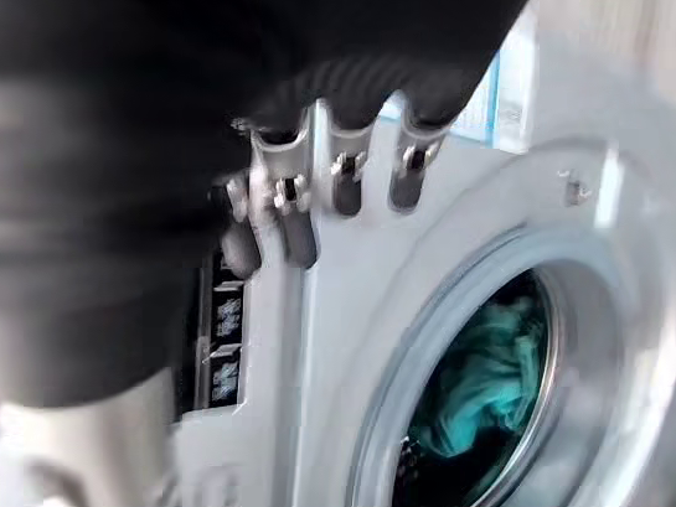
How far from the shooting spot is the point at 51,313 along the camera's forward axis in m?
0.052

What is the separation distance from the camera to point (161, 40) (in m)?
0.045

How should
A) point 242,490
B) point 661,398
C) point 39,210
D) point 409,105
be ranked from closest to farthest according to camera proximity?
point 39,210 → point 409,105 → point 242,490 → point 661,398

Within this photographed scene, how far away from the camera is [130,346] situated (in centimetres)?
6.0

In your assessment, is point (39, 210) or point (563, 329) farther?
point (563, 329)

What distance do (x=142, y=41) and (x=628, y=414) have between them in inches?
21.26

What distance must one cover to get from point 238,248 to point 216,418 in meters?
0.095

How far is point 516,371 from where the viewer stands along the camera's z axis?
38.4 centimetres

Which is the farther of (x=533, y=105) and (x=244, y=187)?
(x=533, y=105)

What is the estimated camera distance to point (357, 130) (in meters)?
0.116

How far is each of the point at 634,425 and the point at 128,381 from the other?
53.4 centimetres

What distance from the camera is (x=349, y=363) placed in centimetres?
22.3

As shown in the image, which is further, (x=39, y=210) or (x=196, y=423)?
(x=196, y=423)

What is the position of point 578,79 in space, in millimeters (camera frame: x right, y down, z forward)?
(148, -107, 251)

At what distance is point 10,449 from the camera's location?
0.476 feet

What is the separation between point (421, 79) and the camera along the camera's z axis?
0.279ft

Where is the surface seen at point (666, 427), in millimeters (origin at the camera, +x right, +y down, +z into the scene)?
(361, 191, 435)

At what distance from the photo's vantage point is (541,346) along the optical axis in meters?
0.402

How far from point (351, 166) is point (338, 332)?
10.3cm

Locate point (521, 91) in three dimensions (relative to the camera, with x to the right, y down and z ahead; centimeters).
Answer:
(10.5, -9.3, 23.3)

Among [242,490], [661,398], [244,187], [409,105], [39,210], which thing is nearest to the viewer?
[39,210]

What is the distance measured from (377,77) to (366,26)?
1.6 centimetres

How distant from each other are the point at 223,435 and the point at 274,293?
0.258 feet
